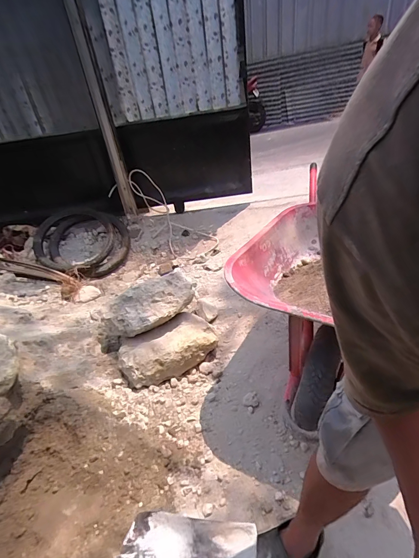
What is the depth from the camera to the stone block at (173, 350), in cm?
133.0
